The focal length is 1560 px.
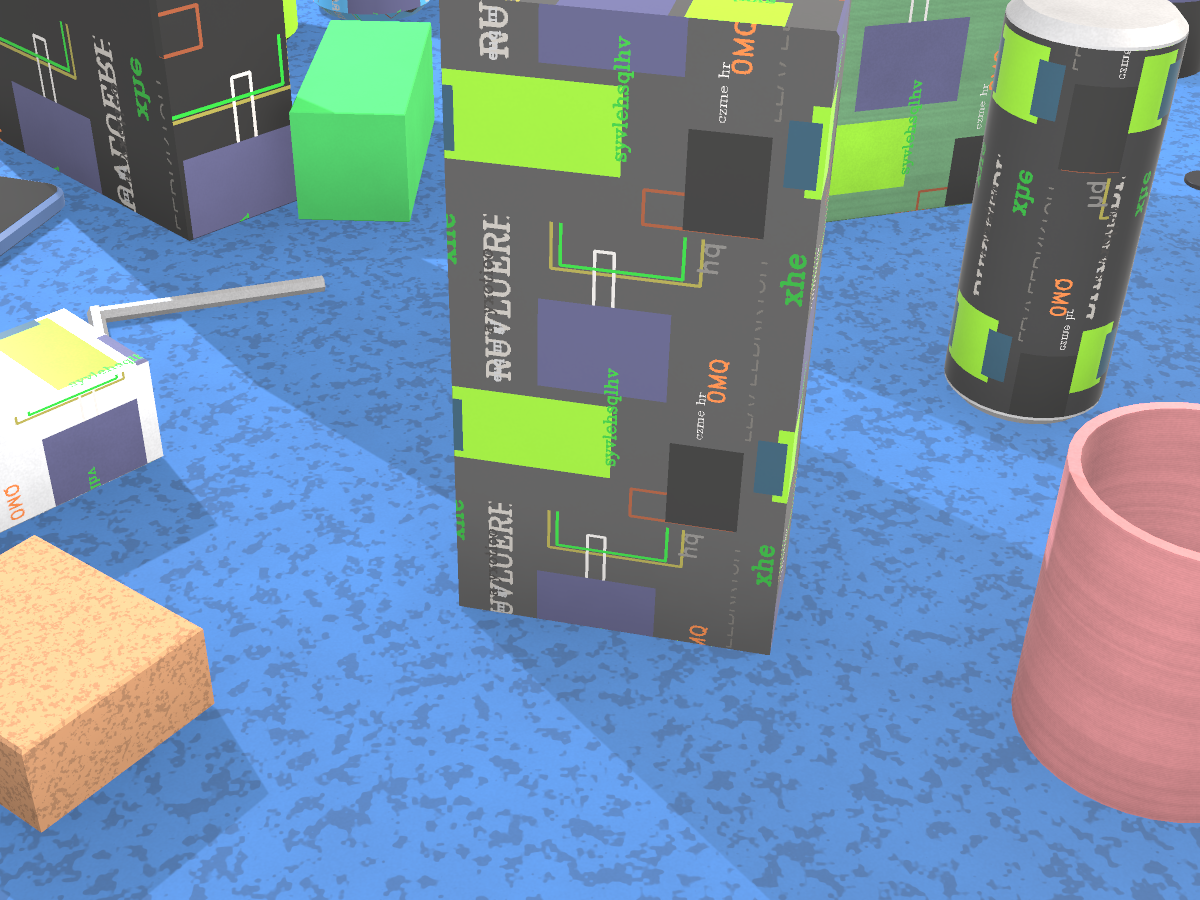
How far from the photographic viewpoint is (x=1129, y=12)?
1.495 feet

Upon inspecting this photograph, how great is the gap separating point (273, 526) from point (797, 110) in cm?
21.1

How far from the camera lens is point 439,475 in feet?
1.591

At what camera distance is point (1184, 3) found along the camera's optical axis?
2.524ft

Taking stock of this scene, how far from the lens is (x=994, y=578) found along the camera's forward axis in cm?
44.9

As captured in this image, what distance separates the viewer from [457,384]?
39.1 centimetres

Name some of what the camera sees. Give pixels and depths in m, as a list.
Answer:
- hex key [201,301]: 0.566 m
- can [1060,201]: 0.470 m

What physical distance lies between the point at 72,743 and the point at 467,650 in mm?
105

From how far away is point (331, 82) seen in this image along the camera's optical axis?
0.634 metres

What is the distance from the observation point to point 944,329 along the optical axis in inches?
22.44

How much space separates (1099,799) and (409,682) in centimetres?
17.5

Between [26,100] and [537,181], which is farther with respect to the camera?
[26,100]

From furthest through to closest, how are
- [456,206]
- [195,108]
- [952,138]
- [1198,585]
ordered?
[952,138] > [195,108] > [456,206] > [1198,585]

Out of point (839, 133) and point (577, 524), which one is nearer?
point (577, 524)

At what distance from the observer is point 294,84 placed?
0.757m

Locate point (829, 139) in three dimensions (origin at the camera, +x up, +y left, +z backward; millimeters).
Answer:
(68, -50, -343)

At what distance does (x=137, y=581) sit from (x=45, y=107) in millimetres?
295

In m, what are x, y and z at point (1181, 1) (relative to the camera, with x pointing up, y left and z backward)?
(0.221, -0.287, -0.768)
